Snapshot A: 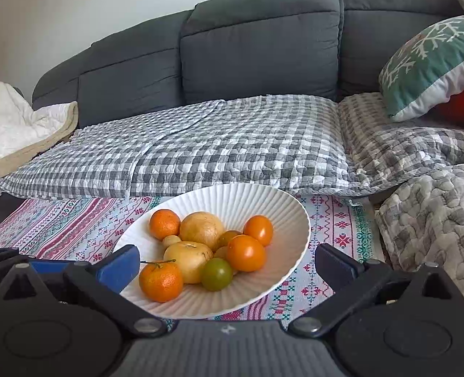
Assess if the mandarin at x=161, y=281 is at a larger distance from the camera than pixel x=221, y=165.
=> no
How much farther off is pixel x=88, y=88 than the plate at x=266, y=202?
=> Pixel x=88, y=88 is farther by 768 mm.
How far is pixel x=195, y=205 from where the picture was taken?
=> I'd estimate 357 mm.
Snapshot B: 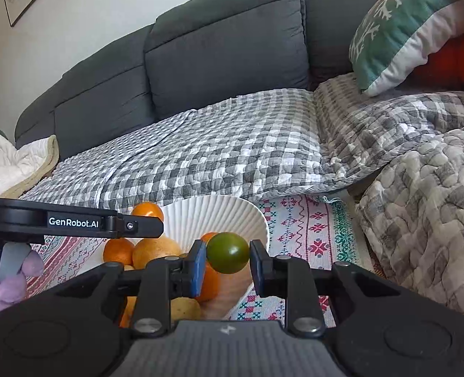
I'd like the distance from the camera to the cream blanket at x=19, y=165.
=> It's 1097 mm away.
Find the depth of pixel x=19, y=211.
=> Depth: 116 mm.
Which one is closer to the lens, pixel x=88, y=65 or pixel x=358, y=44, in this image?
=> Should be pixel x=358, y=44.
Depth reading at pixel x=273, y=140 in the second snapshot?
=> Maybe 370 mm.
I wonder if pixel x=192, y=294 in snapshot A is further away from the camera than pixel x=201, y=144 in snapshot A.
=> no
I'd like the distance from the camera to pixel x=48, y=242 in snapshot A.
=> Depth: 384 mm.
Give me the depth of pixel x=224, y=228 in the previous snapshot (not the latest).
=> The depth is 298 mm.
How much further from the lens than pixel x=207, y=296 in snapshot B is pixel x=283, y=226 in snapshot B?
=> Around 82 mm deeper.
